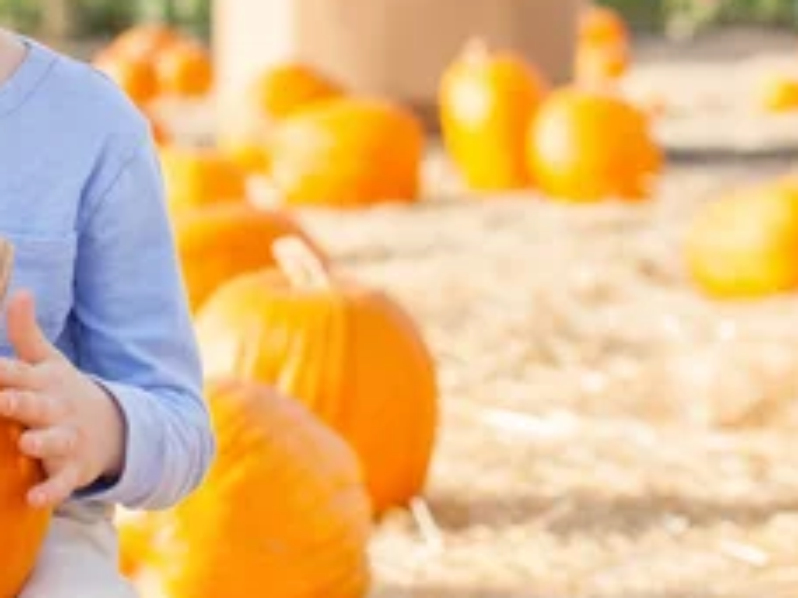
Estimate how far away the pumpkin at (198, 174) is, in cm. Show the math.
Edge pixels: (163, 178), (247, 178)
Physical span ≈ 24.7 cm
Span in pixels = 247 - 163 = 84 px
Focal length ≈ 2260 px
Depth = focal length * physical span / span in pixels = 2260 * 24.7 / 84 = 664.5 cm
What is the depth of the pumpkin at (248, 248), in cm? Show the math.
Edge pixels: (189, 306), (312, 237)
Physical span ≈ 34.1 cm
Span in pixels = sqrt((312 - 189)^2 + (306 - 237)^2) = 141 px
Depth = focal length * physical span / span in pixels = 2260 * 34.1 / 141 = 546.6 cm
